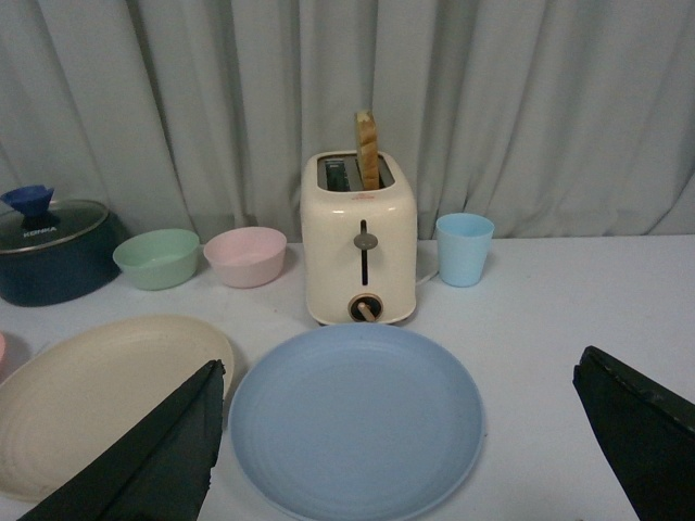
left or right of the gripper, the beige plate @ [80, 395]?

left

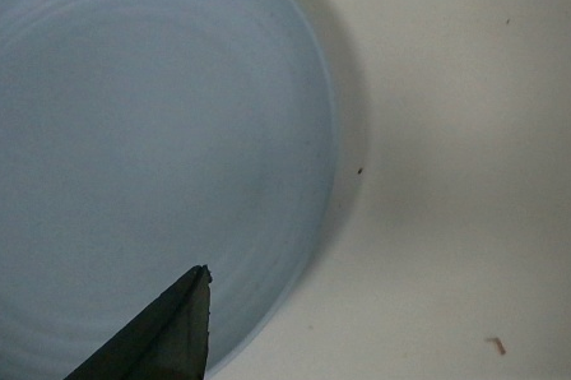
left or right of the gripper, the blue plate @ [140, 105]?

left

